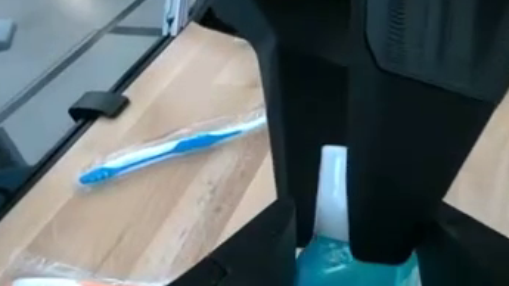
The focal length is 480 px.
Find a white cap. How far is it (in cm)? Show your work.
Pixel: (332, 168)
Edges: (331, 146), (331, 238)
Span in the image = 238 - 146 = 92 px
True span ≈ 2.0 cm
Distance = focal length × true span / span in the image = 480 × 2.0 / 92 = 10.4 cm
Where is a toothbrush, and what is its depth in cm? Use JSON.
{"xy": [152, 154], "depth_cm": 37.7}
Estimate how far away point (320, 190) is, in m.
0.102
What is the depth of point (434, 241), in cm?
9.1
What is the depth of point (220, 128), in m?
0.384
